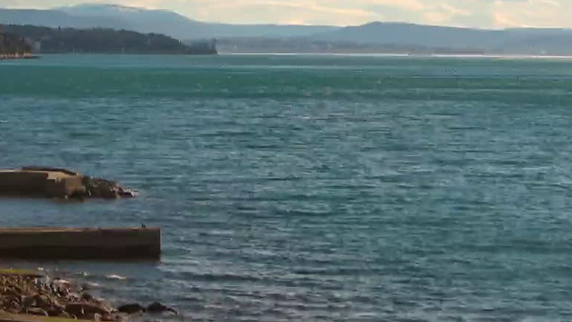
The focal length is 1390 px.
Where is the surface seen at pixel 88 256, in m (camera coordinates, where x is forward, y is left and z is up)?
(38.16, 5.44, -2.64)

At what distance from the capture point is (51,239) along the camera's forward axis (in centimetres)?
3828

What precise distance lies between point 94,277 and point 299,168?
121 feet

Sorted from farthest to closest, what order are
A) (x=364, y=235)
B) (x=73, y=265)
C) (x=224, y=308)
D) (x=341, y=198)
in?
(x=341, y=198)
(x=364, y=235)
(x=73, y=265)
(x=224, y=308)

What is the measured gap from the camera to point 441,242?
43.9 metres

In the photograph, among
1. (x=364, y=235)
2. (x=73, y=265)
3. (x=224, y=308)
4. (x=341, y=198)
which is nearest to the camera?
(x=224, y=308)

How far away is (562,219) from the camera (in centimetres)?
5094

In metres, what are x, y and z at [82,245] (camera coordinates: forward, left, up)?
(38.24, 5.63, -2.32)

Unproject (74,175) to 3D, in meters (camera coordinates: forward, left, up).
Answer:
(56.27, 8.59, -0.60)

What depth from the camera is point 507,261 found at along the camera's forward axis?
1567 inches

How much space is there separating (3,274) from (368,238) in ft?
47.7

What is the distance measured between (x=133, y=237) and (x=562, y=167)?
40.9 m

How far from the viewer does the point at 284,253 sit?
40.2 metres

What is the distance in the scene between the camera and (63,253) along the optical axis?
125 feet

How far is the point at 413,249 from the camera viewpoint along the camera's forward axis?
42.0 metres

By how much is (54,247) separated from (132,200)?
16.7m

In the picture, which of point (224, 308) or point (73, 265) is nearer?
point (224, 308)

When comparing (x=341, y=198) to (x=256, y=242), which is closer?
(x=256, y=242)

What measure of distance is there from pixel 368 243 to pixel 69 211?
12.7 meters

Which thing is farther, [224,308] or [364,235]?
[364,235]

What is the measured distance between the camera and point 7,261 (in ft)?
122

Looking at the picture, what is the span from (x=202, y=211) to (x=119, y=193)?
5646mm

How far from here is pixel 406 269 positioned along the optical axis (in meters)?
38.0
